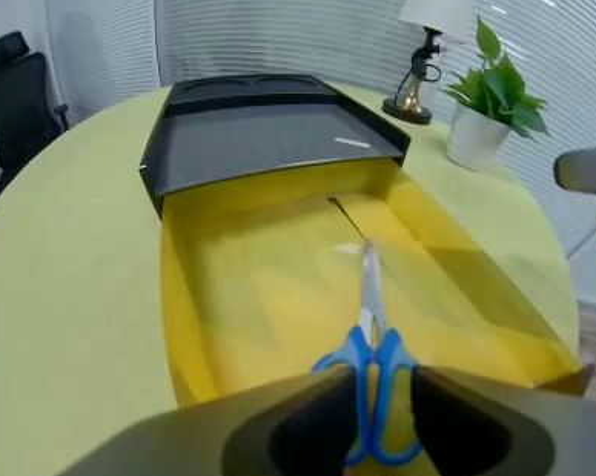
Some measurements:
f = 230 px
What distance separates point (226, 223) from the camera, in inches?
8.0in
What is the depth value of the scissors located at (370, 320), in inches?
5.5in
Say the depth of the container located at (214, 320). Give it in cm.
14.8cm
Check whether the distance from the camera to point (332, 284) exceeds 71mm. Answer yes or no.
Yes
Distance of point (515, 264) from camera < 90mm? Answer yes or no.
No
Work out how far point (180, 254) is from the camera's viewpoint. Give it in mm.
158mm
